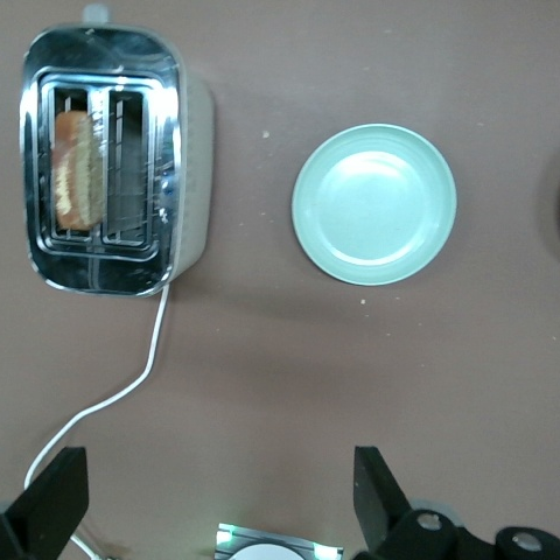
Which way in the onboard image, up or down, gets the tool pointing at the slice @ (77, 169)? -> up
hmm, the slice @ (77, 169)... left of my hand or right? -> left
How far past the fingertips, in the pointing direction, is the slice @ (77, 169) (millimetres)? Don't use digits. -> two hundred thirty-five millimetres
